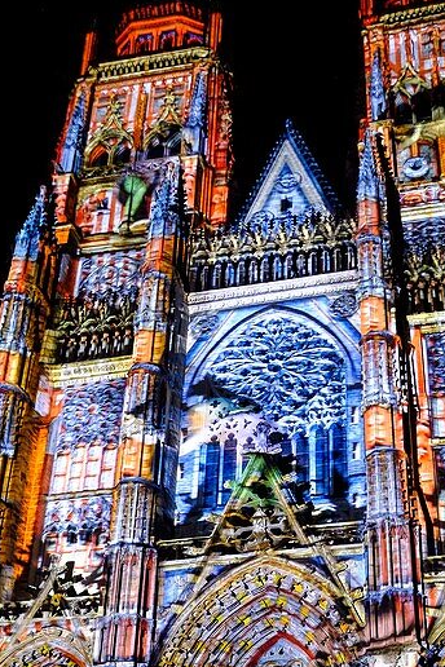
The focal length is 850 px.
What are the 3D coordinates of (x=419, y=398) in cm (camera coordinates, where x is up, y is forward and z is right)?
(-175, 2247, 531)

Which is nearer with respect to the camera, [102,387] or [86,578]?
[86,578]

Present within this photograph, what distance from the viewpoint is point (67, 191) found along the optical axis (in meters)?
30.8

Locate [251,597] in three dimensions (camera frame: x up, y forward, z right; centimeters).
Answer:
(-639, 2009, 69)

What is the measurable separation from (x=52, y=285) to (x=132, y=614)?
1225 cm

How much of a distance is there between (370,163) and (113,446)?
1190 cm

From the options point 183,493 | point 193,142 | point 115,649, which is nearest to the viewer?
point 115,649

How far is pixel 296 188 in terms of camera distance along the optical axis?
30.5 metres

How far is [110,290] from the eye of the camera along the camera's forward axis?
93.0 ft

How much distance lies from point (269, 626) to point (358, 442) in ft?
17.5

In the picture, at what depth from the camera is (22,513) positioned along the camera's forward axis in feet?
77.0

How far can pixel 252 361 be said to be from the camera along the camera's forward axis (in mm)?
25250

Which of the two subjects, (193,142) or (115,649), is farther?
(193,142)

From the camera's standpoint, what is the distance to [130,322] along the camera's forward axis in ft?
87.9

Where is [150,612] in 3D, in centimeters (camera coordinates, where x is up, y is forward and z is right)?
(-661, 1985, -171)

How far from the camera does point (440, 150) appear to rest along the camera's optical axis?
1126 inches

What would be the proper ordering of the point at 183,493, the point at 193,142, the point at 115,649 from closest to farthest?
the point at 115,649 < the point at 183,493 < the point at 193,142

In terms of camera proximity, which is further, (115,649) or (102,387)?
(102,387)

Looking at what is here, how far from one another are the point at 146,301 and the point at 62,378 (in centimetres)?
356

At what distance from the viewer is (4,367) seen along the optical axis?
2496 cm

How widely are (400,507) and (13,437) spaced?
10.9 metres

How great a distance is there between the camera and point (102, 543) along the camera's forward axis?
73.9 ft

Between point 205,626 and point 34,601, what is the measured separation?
4438 millimetres
